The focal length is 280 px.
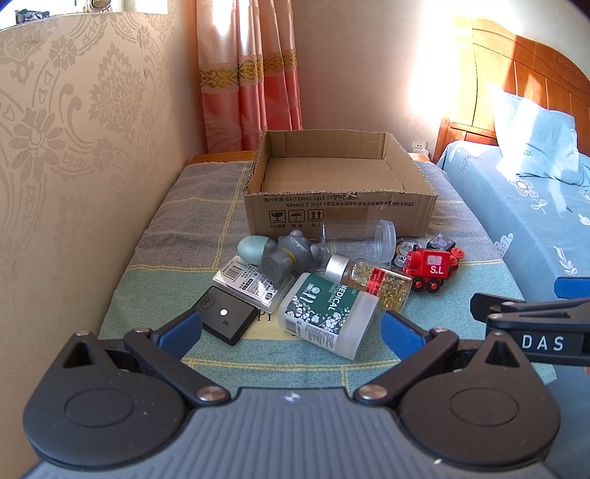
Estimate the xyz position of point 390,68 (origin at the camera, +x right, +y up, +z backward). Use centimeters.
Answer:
(44.2, 79.7, -97.9)

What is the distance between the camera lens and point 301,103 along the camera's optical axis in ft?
3.602

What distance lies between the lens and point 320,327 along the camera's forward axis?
0.775 feet

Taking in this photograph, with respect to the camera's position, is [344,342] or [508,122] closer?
[344,342]

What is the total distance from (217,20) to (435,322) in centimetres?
70.4

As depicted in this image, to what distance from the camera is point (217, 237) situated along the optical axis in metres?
0.380

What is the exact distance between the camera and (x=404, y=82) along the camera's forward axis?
102.0cm

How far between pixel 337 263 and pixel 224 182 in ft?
0.976

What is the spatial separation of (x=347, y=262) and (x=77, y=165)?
34.2cm

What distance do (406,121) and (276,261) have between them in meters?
1.207

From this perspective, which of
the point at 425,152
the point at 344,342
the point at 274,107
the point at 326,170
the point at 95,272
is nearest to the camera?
the point at 344,342

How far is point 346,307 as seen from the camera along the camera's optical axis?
9.75 inches

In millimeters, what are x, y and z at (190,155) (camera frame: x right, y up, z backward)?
(-245, 223, -612)

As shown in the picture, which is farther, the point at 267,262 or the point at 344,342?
the point at 267,262

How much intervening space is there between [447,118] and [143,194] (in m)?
1.187

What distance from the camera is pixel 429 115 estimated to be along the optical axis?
111.5 cm

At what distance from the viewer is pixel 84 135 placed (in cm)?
25.0

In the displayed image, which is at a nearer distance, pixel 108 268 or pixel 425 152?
pixel 108 268

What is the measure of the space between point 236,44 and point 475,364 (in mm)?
690

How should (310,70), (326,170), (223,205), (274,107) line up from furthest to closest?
1. (310,70)
2. (274,107)
3. (326,170)
4. (223,205)

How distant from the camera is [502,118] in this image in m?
0.812

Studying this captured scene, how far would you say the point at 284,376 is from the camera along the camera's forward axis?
24.1 cm

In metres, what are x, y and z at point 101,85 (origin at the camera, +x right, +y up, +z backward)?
(-0.259, 0.219, -0.257)
